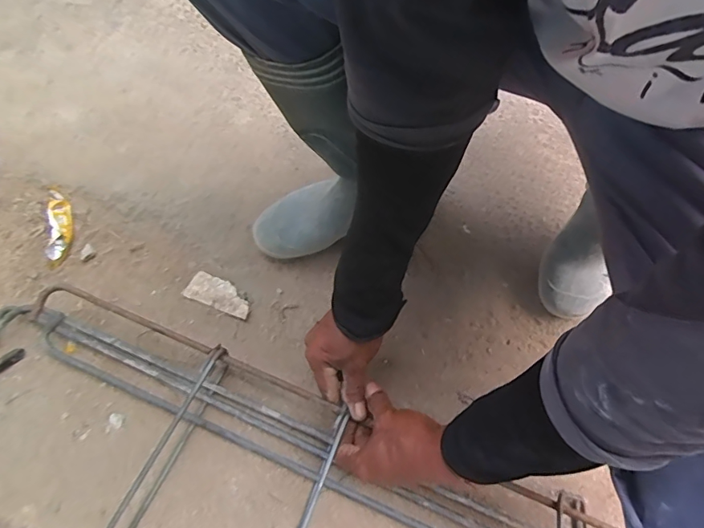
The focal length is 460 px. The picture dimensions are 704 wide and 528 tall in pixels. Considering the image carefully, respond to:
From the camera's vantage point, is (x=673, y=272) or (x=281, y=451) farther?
(x=281, y=451)

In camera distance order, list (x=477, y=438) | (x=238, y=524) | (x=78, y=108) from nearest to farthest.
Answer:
(x=477, y=438) → (x=238, y=524) → (x=78, y=108)

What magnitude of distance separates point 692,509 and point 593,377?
0.104 m

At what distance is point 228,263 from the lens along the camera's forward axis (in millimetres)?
655

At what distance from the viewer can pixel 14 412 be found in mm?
579

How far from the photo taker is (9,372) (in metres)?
0.597

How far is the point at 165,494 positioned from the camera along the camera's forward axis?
52.3 cm

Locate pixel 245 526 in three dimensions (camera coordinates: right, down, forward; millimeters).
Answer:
(-113, 284, 506)

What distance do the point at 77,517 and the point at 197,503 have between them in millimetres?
121

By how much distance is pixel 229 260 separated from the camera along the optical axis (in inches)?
25.86

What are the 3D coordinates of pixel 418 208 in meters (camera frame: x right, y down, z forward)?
(0.062, -0.051, 0.417)

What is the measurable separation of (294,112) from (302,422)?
0.353 metres

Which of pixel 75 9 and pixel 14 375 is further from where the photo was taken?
pixel 75 9

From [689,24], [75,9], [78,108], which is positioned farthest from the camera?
[75,9]

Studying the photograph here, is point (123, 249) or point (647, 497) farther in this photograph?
point (123, 249)

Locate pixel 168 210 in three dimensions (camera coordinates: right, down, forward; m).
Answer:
(-0.263, -0.077, 0.687)

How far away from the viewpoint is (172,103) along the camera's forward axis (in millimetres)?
770

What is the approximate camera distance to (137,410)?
1.865 feet

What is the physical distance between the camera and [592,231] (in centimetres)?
53.1

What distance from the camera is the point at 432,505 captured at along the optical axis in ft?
1.647

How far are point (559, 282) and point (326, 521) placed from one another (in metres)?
0.400

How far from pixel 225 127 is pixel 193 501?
52.9cm

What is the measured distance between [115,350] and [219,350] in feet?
0.521
